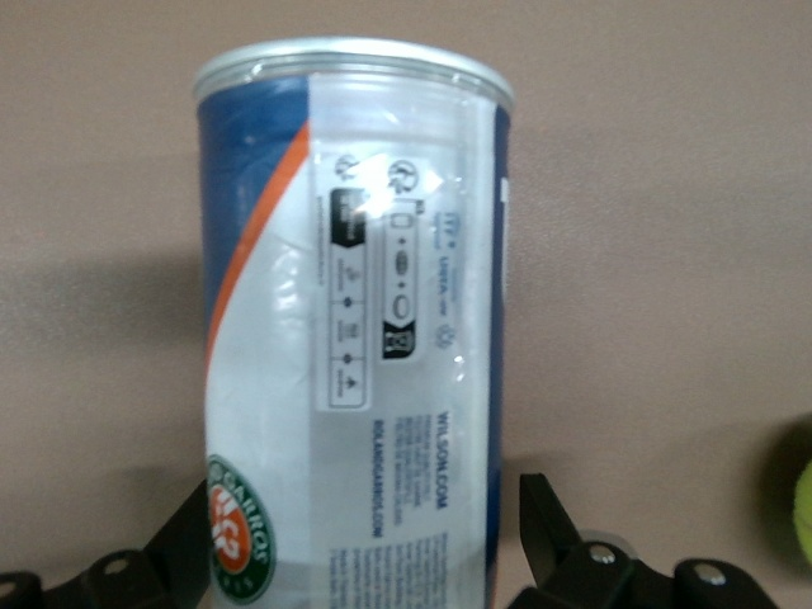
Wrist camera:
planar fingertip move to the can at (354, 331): Left 0.0 cm, then up 6.3 cm.
